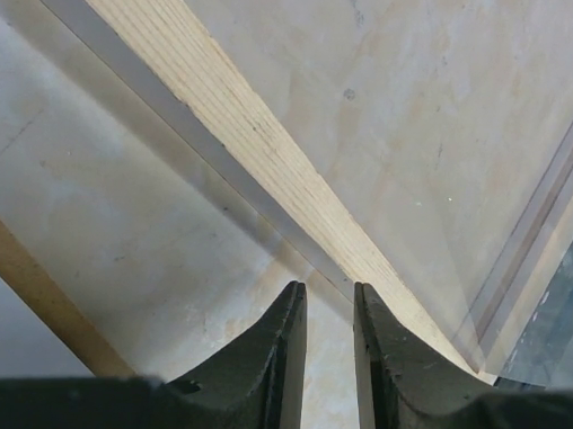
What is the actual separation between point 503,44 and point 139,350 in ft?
0.69

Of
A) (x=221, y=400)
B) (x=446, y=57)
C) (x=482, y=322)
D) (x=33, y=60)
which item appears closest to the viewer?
(x=221, y=400)

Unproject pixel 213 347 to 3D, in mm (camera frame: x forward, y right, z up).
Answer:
(158, -23, -43)

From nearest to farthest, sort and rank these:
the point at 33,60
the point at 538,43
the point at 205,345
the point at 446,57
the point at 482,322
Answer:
the point at 33,60, the point at 205,345, the point at 446,57, the point at 538,43, the point at 482,322

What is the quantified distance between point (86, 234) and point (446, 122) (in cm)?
15.8

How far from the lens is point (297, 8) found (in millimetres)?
145

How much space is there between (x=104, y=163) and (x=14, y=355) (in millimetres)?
48

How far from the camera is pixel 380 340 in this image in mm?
93

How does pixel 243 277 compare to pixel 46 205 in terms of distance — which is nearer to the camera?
pixel 46 205

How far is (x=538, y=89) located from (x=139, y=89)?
0.24 m

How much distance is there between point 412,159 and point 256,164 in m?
0.10

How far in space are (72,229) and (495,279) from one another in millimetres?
255

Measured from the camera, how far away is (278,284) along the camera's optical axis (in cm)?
17.0

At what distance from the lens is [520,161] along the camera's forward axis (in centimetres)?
27.9

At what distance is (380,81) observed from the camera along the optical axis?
178 mm

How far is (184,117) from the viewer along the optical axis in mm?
128

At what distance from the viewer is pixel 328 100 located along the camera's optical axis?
0.535ft

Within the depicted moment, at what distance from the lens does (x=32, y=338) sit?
0.11 meters

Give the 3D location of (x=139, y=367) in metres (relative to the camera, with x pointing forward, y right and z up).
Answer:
(0.141, -0.042, -0.044)

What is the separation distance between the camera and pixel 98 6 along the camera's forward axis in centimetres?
10.2

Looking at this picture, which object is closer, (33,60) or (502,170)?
(33,60)

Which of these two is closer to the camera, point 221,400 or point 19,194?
point 221,400

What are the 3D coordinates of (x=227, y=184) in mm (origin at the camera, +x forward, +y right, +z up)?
(145, -17, 9)
